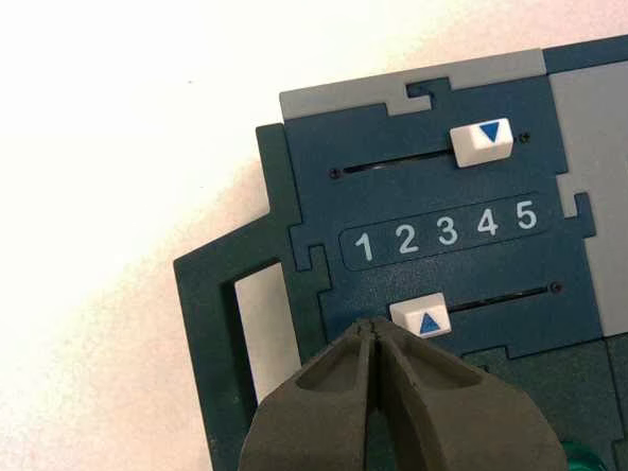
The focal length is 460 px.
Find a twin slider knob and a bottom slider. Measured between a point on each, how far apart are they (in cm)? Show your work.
Twin slider knob: at (480, 141), depth ≈ 15.1 cm
Bottom slider: at (420, 319), depth ≈ 14.9 cm
Gap across the image ≈ 6.2 cm
Depth gap = 15.1 - 14.9 = 0.2 cm
Straight-line distance = sqrt(gap across the image^2 + depth gap^2) = sqrt(6.2^2 + 0.2^2) = 6.2 cm
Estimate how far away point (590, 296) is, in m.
0.17
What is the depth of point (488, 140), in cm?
15.1
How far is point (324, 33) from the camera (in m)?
0.25
